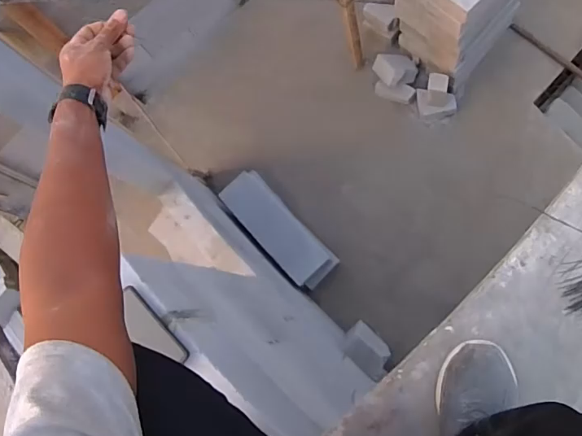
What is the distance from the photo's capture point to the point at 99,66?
1.730 ft

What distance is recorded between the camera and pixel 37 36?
1941 millimetres

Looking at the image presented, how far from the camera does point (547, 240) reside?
666 millimetres

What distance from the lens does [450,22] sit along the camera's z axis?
6.197 feet

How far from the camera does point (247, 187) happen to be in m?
2.319

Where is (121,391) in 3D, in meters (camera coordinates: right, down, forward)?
(-0.117, 0.123, 0.319)

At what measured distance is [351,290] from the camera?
2396mm

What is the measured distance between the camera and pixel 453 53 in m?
2.153

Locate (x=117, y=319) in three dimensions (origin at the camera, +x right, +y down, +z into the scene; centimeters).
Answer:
(-14.6, 8.9, 40.0)

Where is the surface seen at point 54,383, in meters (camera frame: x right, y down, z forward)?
(-0.151, 0.111, 0.284)

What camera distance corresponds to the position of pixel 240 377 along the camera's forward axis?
86.2 cm

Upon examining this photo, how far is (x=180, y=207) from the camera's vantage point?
6.173ft
